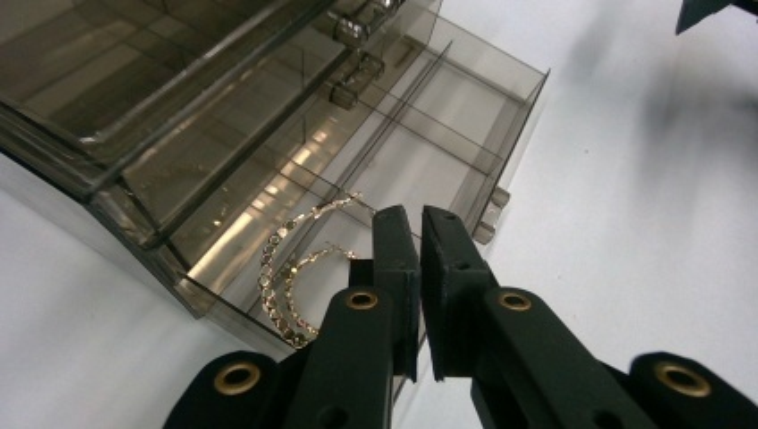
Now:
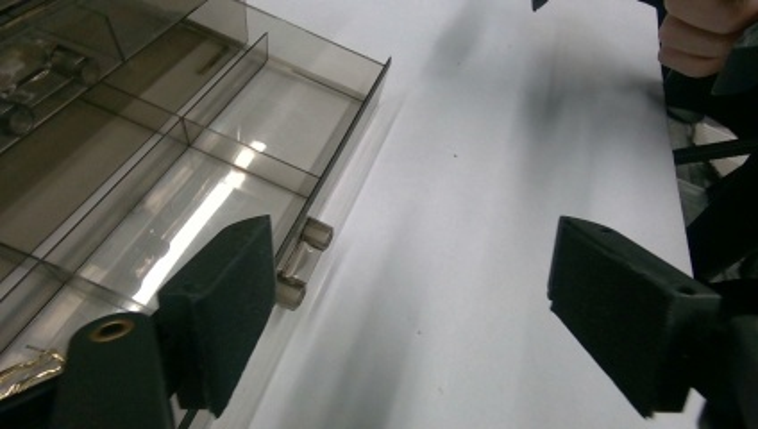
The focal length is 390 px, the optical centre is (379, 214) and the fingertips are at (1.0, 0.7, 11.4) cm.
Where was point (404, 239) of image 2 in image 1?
[549, 210]
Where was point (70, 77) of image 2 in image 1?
[372, 75]
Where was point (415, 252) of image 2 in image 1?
[557, 220]
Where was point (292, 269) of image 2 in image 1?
[484, 217]
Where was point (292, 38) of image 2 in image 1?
[466, 44]
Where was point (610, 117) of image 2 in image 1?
[723, 130]
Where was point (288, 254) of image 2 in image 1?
[481, 207]
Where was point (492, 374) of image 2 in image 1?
[611, 313]
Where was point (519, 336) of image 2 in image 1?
[632, 291]
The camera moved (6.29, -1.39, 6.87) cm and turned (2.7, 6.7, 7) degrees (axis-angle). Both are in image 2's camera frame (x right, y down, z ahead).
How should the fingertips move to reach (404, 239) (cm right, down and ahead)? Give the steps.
In image 1: (549, 210)
Lens distortion: small
Without the rotation = (549, 210) rotated by (-2.7, -6.7, -7) degrees = (497, 211)
Parallax in x = 497 - 404 = 93 px
Pixels from centre = 497 - 379 = 118 px
Depth = (focal length * move right - pixels from centre * move ahead) / parallax = (390 * 6.29 - 118 * 6.87) / 93 = (2453.1 - 810.66) / 93 = 1642.44 / 93 = 17.7 cm
Right of the camera = (x - centre x) * depth / focal length = (404 - 379) * 17.7 / 390 = 1.1 cm
Down from the camera = (y - centre y) * depth / focal length = (239 - 214) * 17.7 / 390 = 1.1 cm
From the fingertips = (right, down, depth) - fingertips = (1.1, 1.1, 17.7) - (1.0, 0.7, 11.4) = (0.1, 0.4, 6.3) cm
Between the fingers? no
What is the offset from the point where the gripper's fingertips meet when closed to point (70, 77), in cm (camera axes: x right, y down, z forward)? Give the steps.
In image 1: (372, 75)
Lens distortion: small
Without the rotation = (372, 75) rotated by (-2.7, -6.7, -7) degrees = (311, 99)
Parallax in x = 311 - 70 = 241 px
Pixels from centre = 311 - 379 = -68 px
Depth = (focal length * move right - pixels from centre * move ahead) / parallax = (390 * 6.29 - (-68) * 6.87) / 241 = (2453.1 - (-467.16)) / 241 = 2920.26 / 241 = 12.1 cm
Right of the camera = (x - centre x) * depth / focal length = (70 - 379) * 12.1 / 390 = -9.6 cm
Down from the camera = (y - centre y) * depth / focal length = (77 - 214) * 12.1 / 390 = -4.3 cm
From the fingertips = (right, down, depth) - fingertips = (-9.6, -4.3, 12.1) - (1.0, 0.7, 11.4) = (-10.6, -5.0, 0.7) cm
Between the fingers? no
